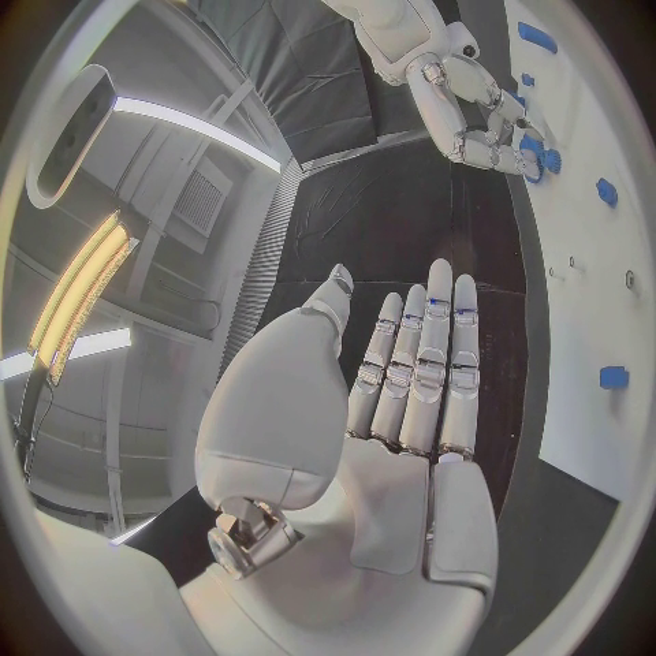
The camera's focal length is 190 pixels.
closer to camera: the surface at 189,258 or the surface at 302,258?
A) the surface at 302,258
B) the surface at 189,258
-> A) the surface at 302,258
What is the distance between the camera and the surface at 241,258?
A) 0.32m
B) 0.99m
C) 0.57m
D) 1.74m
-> D) 1.74m
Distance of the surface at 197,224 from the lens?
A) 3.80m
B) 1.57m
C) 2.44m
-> B) 1.57m
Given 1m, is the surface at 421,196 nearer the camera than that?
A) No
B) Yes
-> B) Yes
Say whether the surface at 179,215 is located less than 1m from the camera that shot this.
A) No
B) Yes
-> A) No
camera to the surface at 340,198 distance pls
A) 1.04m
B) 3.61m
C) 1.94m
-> A) 1.04m
